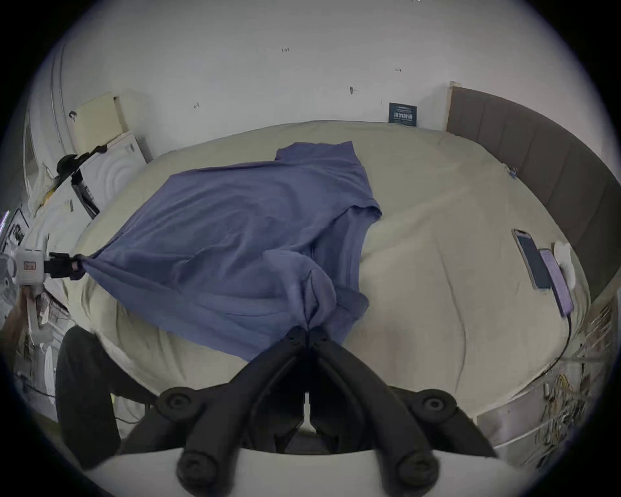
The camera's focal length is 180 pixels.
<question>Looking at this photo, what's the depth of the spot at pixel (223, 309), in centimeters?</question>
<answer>approximately 18.8 centimeters</answer>
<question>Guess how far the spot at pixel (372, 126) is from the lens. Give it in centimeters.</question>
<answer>approximately 68.2 centimeters</answer>
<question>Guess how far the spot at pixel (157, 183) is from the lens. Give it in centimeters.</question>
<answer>approximately 52.1 centimeters</answer>
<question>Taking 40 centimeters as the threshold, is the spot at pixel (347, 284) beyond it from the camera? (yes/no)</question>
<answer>no</answer>
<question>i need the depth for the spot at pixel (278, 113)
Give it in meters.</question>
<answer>approximately 0.881 meters</answer>
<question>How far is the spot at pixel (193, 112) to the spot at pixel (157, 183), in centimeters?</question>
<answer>approximately 75.5 centimeters</answer>
